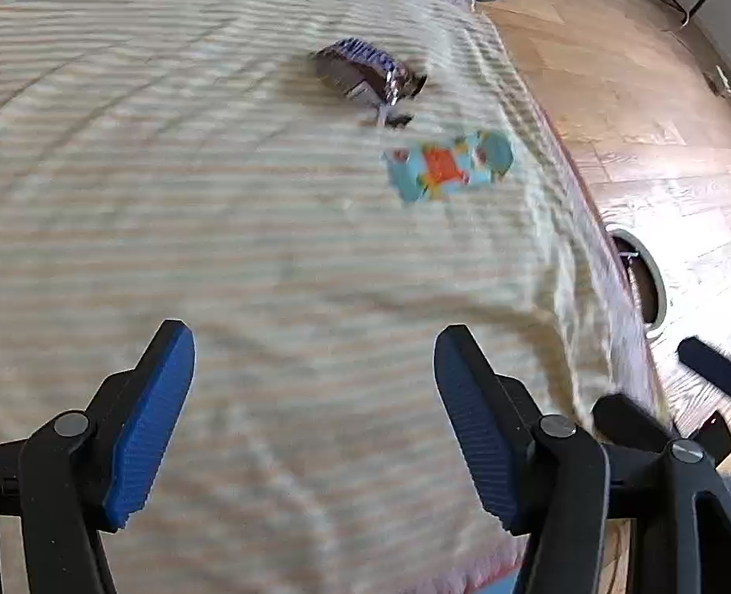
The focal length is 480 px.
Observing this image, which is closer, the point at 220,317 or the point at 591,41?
the point at 220,317

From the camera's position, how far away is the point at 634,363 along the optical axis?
13.52 inches

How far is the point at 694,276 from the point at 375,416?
1.101m

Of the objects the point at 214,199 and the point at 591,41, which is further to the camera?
the point at 591,41

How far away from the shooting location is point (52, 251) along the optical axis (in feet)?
0.644

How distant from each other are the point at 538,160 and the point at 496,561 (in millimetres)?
308

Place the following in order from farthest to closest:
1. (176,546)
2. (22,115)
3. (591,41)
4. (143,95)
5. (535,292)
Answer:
(591,41) → (535,292) → (143,95) → (22,115) → (176,546)

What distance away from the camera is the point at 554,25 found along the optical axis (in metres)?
1.171

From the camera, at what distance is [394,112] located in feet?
0.990

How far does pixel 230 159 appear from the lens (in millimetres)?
252

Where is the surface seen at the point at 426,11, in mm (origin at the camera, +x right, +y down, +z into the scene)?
(64, -266, 390)

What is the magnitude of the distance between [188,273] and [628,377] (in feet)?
1.073

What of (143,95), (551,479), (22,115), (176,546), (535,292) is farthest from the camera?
(535,292)

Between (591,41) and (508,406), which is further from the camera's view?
(591,41)

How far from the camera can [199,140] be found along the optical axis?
247 millimetres

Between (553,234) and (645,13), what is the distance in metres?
2.135

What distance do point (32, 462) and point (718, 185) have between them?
5.762ft

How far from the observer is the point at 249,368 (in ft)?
0.725

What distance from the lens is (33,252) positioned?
19.2cm

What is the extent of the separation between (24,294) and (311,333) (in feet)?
0.476

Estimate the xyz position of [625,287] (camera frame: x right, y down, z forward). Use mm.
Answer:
(225, 1, 369)

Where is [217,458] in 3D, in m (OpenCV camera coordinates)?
(-0.064, 0.076, 0.202)

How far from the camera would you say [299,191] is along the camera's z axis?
264mm
